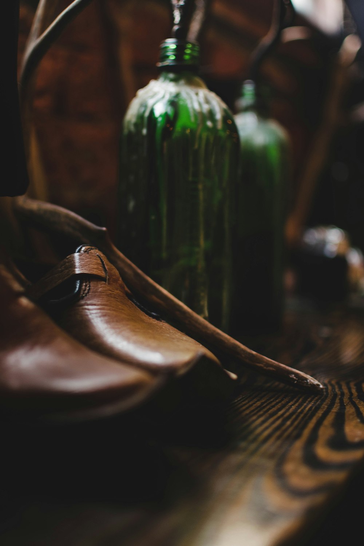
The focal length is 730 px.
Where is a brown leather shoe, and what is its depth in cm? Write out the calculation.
Location: (117, 319)
Endpoints: (48, 273), (224, 388)
Span in pixels = sqrt((224 - 48)^2 + (388 - 273)^2) = 210 px
Real span: about 15.5 cm
Distance from the camera = focal length * real span / span in pixels = 730 * 15.5 / 210 = 53.9 cm
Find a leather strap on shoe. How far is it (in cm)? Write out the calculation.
Location: (68, 272)
Endpoints: (27, 290), (102, 259)
Span in pixels = sqrt((102 - 27)^2 + (290 - 259)^2) = 81 px
Real span: about 6.3 cm
Distance from the camera = focal length * real span / span in pixels = 730 * 6.3 / 81 = 56.8 cm
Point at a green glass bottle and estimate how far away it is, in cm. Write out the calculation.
Location: (179, 184)
Endpoints: (171, 38), (190, 307)
Span in pixels = sqrt((190 - 171)^2 + (307 - 38)^2) = 270 px
Real span: about 25.8 cm
Distance from the camera = focal length * real span / span in pixels = 730 * 25.8 / 270 = 69.8 cm
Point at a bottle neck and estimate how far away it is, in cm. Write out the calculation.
Location: (179, 55)
Endpoints: (159, 56), (199, 55)
Span in pixels = sqrt((199 - 159)^2 + (56 - 55)^2) = 40 px
Real span: about 3.9 cm
Distance from the camera = focal length * real span / span in pixels = 730 * 3.9 / 40 = 71.2 cm
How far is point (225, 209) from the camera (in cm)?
72.4
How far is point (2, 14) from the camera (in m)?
0.586
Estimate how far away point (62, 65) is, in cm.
95.2
